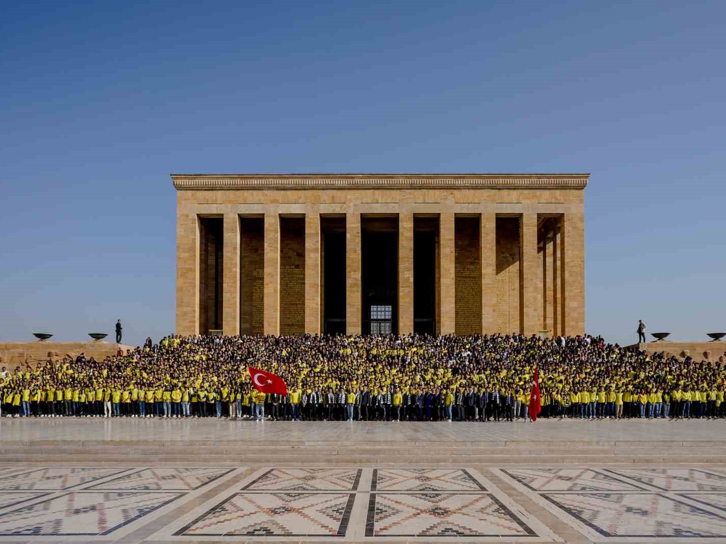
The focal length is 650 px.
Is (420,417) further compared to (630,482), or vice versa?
(420,417)

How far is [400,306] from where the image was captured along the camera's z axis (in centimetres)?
3986

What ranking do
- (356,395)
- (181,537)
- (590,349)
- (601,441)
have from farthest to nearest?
(590,349), (356,395), (601,441), (181,537)

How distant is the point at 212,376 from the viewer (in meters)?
26.1

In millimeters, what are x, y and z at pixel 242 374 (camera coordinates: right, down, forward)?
(-4841, 4135, 25983)

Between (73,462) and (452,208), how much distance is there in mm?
29319

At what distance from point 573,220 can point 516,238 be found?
5281 mm

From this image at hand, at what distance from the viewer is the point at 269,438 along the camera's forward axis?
17.0 metres

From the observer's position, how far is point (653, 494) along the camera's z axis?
1127cm

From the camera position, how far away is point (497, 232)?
4476 centimetres

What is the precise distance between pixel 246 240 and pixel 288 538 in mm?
37264

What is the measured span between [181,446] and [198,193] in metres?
27.1

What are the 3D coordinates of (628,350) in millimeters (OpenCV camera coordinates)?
(13469, 4009, 32732)

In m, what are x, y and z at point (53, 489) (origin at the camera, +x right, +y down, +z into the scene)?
(-5.70, 4.01, 11.95)

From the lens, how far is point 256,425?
21.0m

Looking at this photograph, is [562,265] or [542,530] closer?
[542,530]

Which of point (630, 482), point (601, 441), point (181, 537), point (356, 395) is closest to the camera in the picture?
point (181, 537)

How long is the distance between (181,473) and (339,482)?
3615mm

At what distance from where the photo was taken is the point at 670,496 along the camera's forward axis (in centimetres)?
1115

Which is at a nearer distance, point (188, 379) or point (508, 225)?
point (188, 379)

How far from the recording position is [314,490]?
1177 centimetres

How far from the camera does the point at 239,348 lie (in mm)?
31208

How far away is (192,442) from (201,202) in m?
26.7
